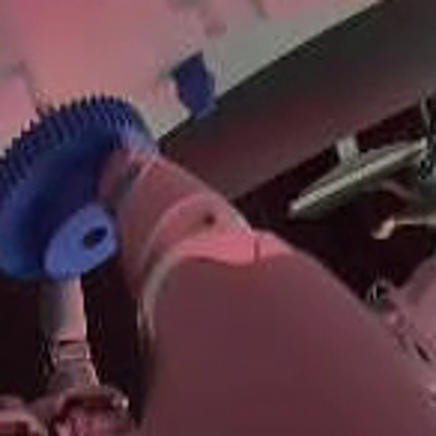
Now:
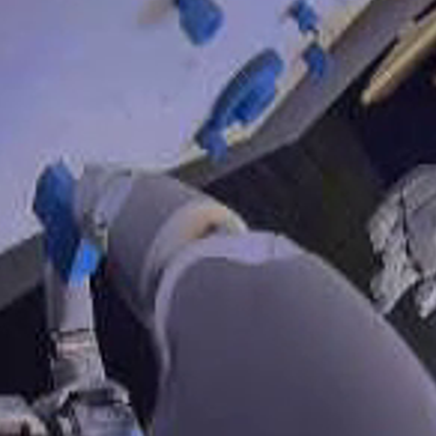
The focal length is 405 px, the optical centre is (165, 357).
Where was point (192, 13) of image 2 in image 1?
moved
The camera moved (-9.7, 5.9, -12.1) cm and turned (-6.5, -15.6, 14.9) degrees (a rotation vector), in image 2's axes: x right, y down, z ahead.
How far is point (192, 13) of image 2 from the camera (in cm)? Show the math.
Match in image 1: it moved, so can't triangulate
Estimated depth ≈ 11.0 cm
